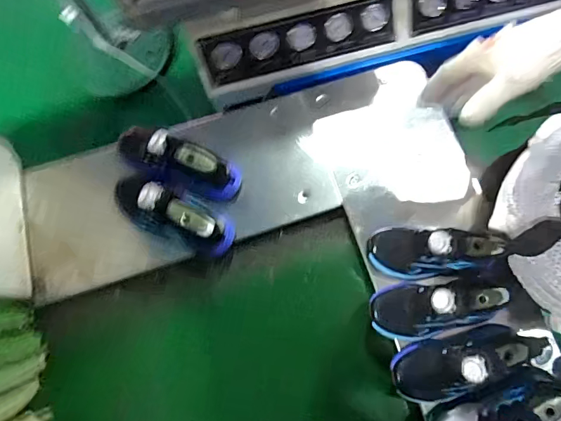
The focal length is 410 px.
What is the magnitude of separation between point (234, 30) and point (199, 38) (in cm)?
7.2

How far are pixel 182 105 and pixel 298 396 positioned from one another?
1.168 m

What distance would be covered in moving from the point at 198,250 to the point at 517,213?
1.664 ft

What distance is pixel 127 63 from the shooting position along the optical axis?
1.455m

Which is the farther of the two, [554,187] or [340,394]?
[340,394]

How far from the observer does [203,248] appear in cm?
72.2

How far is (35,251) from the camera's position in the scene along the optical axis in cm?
76.2

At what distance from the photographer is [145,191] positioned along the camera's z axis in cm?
62.7

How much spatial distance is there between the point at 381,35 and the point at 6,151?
75.0cm

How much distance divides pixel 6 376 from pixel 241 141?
49.0cm

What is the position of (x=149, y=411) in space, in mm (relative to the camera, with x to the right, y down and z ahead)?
(-217, 335, 758)

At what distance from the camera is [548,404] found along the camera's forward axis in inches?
20.74

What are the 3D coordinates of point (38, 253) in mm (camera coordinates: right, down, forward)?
(-411, 69, 764)

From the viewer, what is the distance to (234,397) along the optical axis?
75.3 centimetres

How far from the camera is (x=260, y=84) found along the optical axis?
0.890 meters

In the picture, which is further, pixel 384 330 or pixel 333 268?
pixel 333 268

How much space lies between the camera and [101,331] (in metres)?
0.769

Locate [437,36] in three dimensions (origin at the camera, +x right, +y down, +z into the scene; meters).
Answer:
(0.352, -0.391, 0.867)

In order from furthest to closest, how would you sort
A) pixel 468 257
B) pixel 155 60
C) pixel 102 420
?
pixel 155 60 → pixel 102 420 → pixel 468 257

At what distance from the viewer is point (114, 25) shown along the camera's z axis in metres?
1.378

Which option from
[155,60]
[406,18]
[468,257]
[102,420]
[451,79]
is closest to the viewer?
[451,79]

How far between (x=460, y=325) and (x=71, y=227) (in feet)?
2.221
